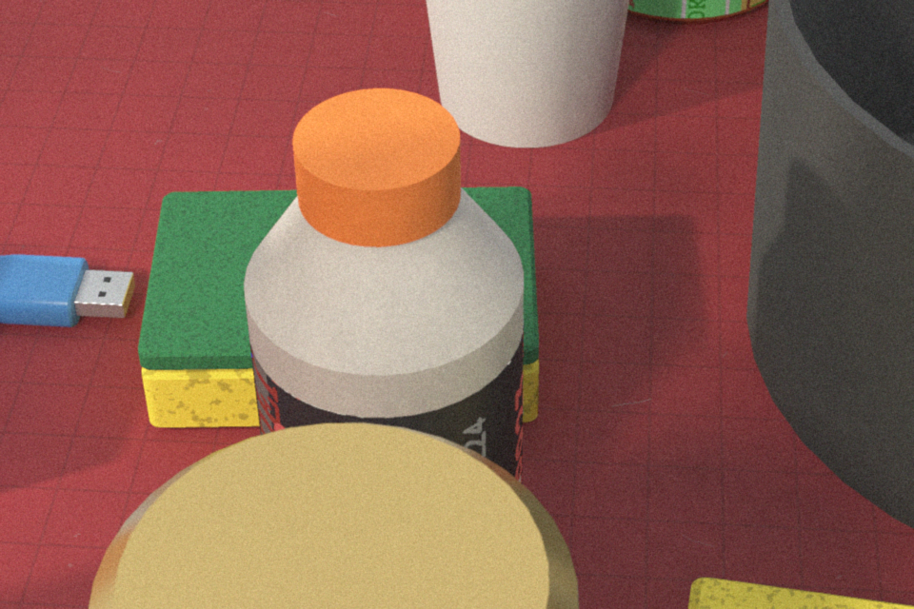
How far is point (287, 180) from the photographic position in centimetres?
52.8

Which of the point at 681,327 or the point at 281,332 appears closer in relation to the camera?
the point at 281,332

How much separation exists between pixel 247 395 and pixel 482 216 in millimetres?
97

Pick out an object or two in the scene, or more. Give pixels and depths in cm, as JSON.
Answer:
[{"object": "plug", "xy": [59, 290], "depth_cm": 48.1}]

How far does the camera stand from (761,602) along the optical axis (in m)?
0.385

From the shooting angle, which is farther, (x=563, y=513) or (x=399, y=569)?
(x=563, y=513)

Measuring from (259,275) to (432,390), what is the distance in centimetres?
4.0

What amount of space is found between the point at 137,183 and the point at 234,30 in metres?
0.072

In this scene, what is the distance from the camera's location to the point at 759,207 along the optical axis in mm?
454

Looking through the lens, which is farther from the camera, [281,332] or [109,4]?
[109,4]

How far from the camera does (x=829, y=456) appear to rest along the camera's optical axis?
44.6 cm

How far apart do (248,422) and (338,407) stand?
91 mm

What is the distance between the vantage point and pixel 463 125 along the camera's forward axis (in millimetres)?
541

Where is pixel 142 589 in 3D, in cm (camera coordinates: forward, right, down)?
(26.8, -4.2, 3.8)

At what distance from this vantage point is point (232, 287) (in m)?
0.459

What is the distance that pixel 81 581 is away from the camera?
42.8 centimetres

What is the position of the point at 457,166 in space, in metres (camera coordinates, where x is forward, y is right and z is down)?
(0.361, 0.000, -0.025)

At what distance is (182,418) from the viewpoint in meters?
0.456
